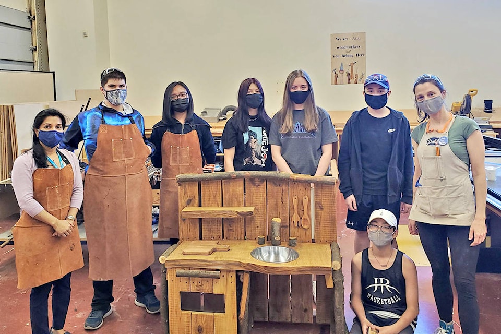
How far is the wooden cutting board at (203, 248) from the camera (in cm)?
205.5
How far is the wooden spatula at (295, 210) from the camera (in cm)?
215.6
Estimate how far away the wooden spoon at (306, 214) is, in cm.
213.9
